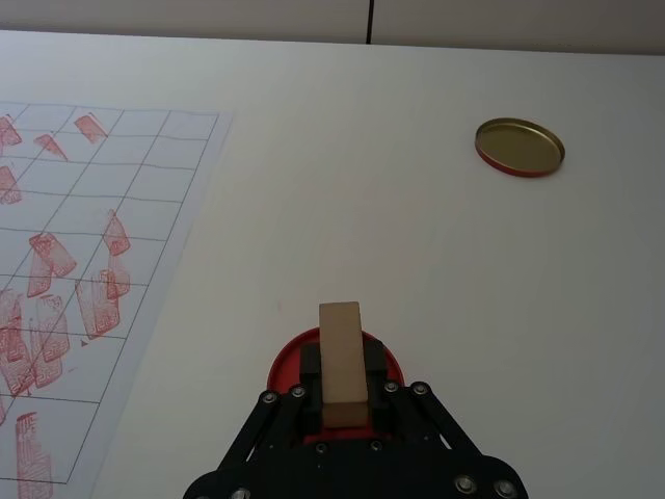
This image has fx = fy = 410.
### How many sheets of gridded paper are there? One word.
One

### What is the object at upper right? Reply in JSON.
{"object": "round gold lid with a red rim"}

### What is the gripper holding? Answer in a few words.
A light brown rectangular block

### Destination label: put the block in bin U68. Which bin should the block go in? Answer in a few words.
Bin U68

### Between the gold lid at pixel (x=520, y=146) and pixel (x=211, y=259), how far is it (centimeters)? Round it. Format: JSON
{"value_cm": 24}

